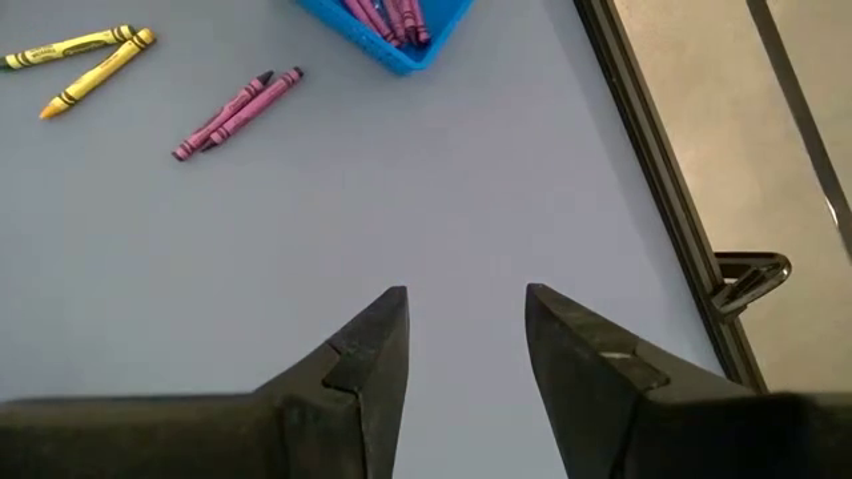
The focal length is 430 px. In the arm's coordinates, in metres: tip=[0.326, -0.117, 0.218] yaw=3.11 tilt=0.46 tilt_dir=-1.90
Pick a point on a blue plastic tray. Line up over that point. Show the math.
Blue plastic tray: pixel (406, 60)
Spot straight below the gripper: (395, 285)
Error right in the image ≈ 0.000 m
Error up in the image ≈ 0.146 m
Image right, in the arm's axes = (cos(yaw), sin(yaw)) = (cos(3.11), sin(3.11)) = (-1.000, 0.032)
Image up, in the arm's axes = (-sin(yaw), cos(yaw)) = (-0.032, -1.000)
Move = error right * image right + error up * image up = 0.000 * (-1.000, 0.032) + 0.146 * (-0.032, -1.000) = (-0.005, -0.146) m
Target = tip + move = (0.326, -0.117) + (-0.005, -0.146) = (0.321, -0.263) m
Distance to move = sqrt((-0.005)^2 + (-0.146)^2) = 0.146 m
Already lined up (within 0.02 m)? 0.146 >= 0.02, so no
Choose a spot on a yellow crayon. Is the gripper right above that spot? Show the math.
Yellow crayon: pixel (143, 39)
Spot straight below the gripper: (395, 285)
Error right in the image ≈ -0.179 m
Error up in the image ≈ 0.170 m
Image right, in the arm's axes = (cos(yaw), sin(yaw)) = (cos(3.11), sin(3.11)) = (-1.000, 0.032)
Image up, in the arm's axes = (-sin(yaw), cos(yaw)) = (-0.032, -1.000)
Move = error right * image right + error up * image up = -0.179 * (-1.000, 0.032) + 0.170 * (-0.032, -1.000) = (0.174, -0.176) m
Target = tip + move = (0.326, -0.117) + (0.174, -0.176) = (0.500, -0.293) m
Distance to move = sqrt(0.174^2 + (-0.176)^2) = 0.247 m
Lined up (within 0.02 m)? 0.247 >= 0.02, so no
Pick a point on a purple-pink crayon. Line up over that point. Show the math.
Purple-pink crayon: pixel (253, 88)
Spot straight below the gripper: (395, 285)
Error right in the image ≈ -0.106 m
Error up in the image ≈ 0.142 m
Image right, in the arm's axes = (cos(yaw), sin(yaw)) = (cos(3.11), sin(3.11)) = (-1.000, 0.032)
Image up, in the arm's axes = (-sin(yaw), cos(yaw)) = (-0.032, -1.000)
Move = error right * image right + error up * image up = -0.106 * (-1.000, 0.032) + 0.142 * (-0.032, -1.000) = (0.101, -0.145) m
Target = tip + move = (0.326, -0.117) + (0.101, -0.145) = (0.427, -0.262) m
Distance to move = sqrt(0.101^2 + (-0.145)^2) = 0.177 m
Already lined up (within 0.02 m)? 0.177 >= 0.02, so no
